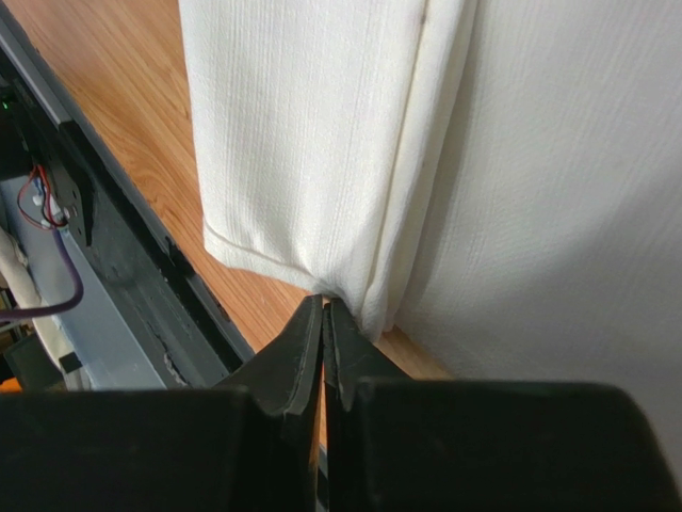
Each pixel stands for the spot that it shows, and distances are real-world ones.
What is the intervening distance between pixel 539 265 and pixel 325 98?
2.61 inches

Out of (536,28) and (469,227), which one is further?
(469,227)

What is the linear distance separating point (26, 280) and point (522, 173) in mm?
880

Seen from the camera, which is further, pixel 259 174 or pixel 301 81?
pixel 259 174

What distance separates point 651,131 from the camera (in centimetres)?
7.2

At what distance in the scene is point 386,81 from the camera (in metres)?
0.102

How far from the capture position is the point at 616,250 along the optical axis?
0.083m

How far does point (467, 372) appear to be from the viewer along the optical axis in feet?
0.404

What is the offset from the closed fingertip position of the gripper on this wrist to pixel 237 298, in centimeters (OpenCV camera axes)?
(-4.1, 0.2, 5.8)

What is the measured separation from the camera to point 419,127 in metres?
0.101

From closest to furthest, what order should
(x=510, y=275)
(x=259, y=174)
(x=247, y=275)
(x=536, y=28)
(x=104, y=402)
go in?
(x=104, y=402)
(x=536, y=28)
(x=510, y=275)
(x=259, y=174)
(x=247, y=275)

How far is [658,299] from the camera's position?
82mm

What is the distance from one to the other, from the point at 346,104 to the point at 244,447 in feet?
0.308

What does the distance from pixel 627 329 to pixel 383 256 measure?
2.25 inches

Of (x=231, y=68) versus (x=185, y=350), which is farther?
(x=185, y=350)

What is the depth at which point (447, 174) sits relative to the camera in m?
0.105

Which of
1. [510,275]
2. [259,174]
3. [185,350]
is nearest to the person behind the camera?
[510,275]

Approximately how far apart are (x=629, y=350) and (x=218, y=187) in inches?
5.06

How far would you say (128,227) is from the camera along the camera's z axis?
0.914ft

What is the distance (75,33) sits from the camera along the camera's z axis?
0.752 ft

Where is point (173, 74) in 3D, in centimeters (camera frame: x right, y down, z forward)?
(-6.4, -7.0, 17.2)

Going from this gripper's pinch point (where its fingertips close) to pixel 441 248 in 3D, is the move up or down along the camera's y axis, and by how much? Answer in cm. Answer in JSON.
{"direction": "up", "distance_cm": 1.9}

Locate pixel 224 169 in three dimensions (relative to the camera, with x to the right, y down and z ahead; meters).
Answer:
(-0.040, -0.030, 0.156)

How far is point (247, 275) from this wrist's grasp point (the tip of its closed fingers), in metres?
0.053

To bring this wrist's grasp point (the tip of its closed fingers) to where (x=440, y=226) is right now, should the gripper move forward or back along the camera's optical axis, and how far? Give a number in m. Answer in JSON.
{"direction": "back", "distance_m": 0.037}

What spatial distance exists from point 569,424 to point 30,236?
742mm

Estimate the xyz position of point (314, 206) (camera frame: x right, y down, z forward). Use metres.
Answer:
(-0.008, -0.015, 0.138)
